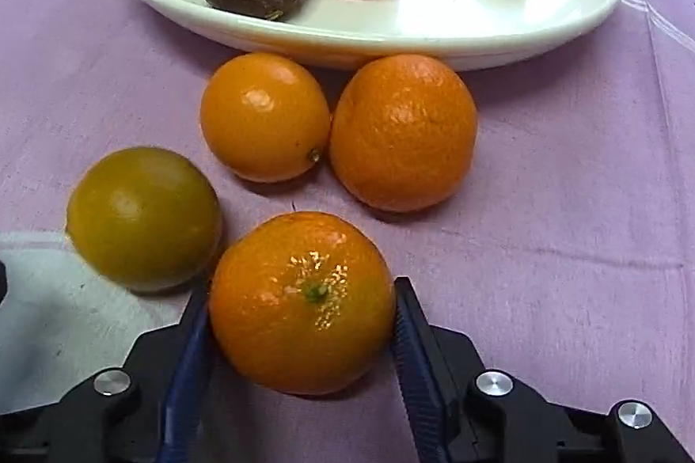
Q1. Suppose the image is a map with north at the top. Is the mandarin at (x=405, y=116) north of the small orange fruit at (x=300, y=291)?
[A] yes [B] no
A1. [A] yes

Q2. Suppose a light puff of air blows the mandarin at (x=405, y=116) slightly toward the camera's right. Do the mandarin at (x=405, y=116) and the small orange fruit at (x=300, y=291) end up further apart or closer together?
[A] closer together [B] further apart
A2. [B] further apart

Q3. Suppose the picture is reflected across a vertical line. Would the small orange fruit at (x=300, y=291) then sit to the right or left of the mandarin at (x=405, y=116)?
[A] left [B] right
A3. [B] right

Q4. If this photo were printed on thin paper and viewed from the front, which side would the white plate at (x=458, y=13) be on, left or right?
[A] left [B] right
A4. [B] right

